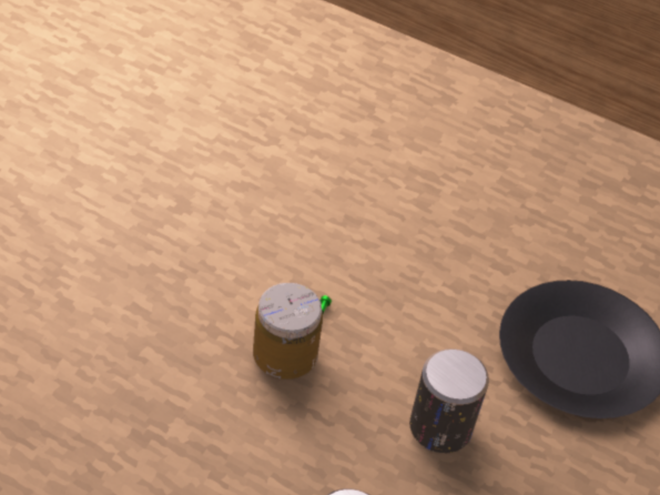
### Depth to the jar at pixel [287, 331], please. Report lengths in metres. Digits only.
1.41

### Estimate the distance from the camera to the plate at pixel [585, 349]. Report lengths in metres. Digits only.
1.55

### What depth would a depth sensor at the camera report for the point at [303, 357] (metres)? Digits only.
1.45

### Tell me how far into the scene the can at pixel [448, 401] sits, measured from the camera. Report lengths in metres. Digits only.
1.35

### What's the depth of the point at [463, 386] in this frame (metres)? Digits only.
1.36

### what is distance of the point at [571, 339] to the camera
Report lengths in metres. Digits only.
1.56

